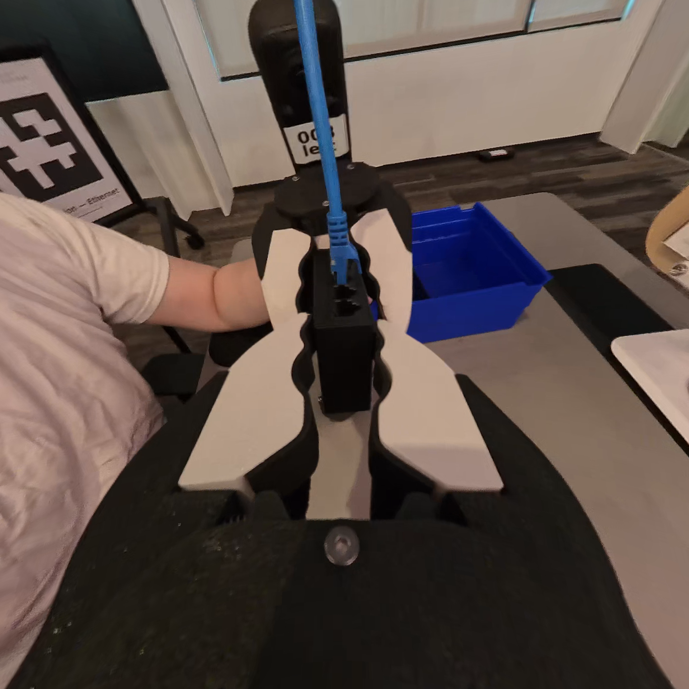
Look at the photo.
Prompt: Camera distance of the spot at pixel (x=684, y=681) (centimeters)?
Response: 21.6 cm or so.

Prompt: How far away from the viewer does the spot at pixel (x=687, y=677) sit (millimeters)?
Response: Approximately 217 mm.

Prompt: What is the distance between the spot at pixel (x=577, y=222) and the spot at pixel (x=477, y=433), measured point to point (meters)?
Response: 0.738 m or so.

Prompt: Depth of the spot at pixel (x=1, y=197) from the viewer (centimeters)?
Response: 28.6 cm, roughly.

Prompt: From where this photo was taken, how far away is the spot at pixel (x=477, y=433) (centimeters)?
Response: I'd estimate 7.3 cm.

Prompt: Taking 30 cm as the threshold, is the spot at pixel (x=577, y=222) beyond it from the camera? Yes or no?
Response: Yes.

